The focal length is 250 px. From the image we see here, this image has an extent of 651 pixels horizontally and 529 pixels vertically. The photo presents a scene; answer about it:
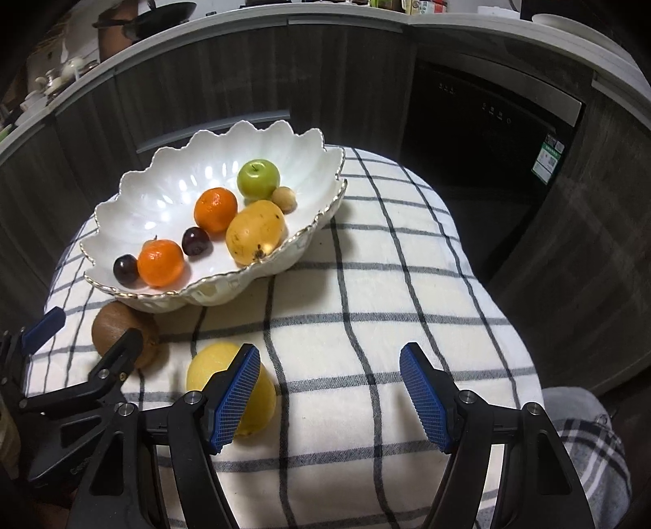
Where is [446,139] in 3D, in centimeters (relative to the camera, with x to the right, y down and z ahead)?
(31.8, -38.2, 55.0)

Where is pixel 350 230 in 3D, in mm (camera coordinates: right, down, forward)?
(21, -52, 255)

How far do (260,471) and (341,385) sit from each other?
8.4 centimetres

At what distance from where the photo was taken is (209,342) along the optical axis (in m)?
0.179

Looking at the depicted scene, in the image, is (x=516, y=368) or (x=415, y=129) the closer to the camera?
(x=516, y=368)

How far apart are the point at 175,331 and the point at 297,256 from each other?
4.91 inches

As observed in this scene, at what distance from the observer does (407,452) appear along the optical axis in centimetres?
13.3

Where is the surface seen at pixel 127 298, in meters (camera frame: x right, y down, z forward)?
(-0.127, 0.011, 0.121)

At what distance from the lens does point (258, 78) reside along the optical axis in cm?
56.7

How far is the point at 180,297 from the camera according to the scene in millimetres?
134

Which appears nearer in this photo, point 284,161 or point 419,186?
point 284,161

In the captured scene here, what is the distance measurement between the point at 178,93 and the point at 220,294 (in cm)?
82.5

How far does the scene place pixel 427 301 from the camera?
8.09 inches

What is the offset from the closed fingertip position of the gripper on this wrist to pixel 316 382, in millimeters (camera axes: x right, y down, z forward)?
(-10, 35, 35)

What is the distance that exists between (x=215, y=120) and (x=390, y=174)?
0.684m

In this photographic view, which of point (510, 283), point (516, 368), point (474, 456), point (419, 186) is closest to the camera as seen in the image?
point (474, 456)

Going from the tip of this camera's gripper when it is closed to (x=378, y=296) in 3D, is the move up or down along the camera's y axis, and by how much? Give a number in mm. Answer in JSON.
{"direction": "up", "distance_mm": 23}

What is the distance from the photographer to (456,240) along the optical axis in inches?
9.93

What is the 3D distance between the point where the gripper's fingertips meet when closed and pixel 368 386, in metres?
0.057

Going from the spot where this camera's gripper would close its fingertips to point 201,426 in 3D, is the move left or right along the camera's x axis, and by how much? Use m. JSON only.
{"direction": "left", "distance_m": 0.042}

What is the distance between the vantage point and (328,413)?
15.2cm

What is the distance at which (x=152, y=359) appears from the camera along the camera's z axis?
16.5 cm

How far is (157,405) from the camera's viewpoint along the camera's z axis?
0.467 feet

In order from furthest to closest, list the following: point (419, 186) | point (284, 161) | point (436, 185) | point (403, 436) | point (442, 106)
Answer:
point (436, 185) > point (442, 106) > point (419, 186) > point (284, 161) > point (403, 436)

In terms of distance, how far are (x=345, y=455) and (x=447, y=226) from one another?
254mm

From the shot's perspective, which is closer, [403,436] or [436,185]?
[403,436]

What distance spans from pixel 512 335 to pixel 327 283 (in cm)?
17.9
